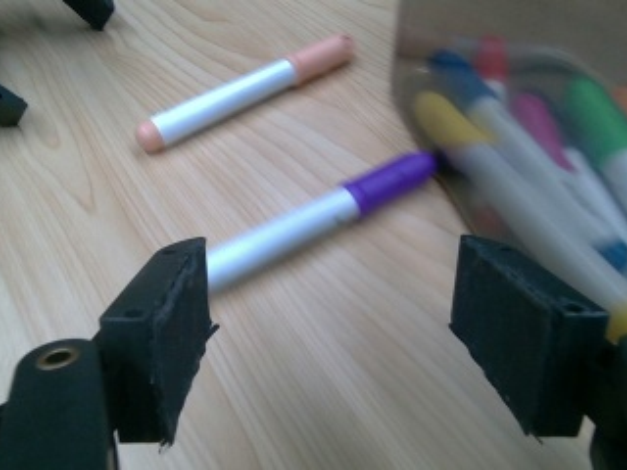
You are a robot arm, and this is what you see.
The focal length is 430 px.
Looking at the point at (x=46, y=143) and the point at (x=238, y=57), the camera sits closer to the point at (x=46, y=143).
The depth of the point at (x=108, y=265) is 170 mm.
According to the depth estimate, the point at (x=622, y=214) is 170 mm from the camera.
